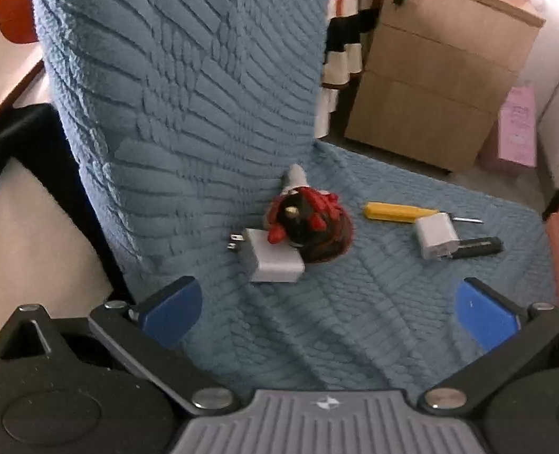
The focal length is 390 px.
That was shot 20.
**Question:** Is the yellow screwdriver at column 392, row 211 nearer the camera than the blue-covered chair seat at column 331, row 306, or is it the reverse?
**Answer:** The blue-covered chair seat, by the look of it.

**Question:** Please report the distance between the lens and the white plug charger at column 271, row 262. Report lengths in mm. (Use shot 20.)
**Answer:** Close to 365 mm.

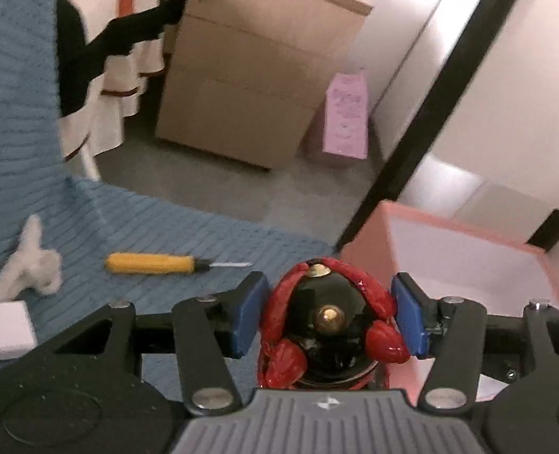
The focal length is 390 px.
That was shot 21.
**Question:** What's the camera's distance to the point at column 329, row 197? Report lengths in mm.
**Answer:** I'd say 1206 mm.

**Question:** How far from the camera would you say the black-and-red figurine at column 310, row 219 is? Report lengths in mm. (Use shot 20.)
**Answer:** Around 339 mm.

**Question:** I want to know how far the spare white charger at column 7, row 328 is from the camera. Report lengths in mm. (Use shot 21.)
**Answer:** It's about 287 mm away.

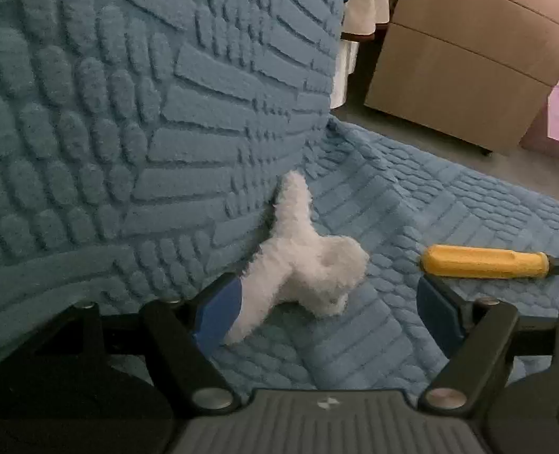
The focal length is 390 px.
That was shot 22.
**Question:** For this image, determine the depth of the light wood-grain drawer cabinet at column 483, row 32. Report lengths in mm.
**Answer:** The depth is 642 mm.

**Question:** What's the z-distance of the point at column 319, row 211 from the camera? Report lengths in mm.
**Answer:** 256 mm from the camera.

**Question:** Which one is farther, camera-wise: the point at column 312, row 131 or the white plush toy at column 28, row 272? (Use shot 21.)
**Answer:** That's the point at column 312, row 131.

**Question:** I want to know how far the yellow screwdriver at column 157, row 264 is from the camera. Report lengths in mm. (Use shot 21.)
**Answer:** Around 406 mm.

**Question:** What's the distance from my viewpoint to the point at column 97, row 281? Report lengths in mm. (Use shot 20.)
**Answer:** 255 mm.

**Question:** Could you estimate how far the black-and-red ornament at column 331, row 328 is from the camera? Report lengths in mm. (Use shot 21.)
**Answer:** That's 132 mm.

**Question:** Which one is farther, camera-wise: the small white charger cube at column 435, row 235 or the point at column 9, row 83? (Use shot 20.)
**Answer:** I think the small white charger cube at column 435, row 235.

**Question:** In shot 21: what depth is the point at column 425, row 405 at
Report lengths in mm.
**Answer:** Approximately 61 mm.

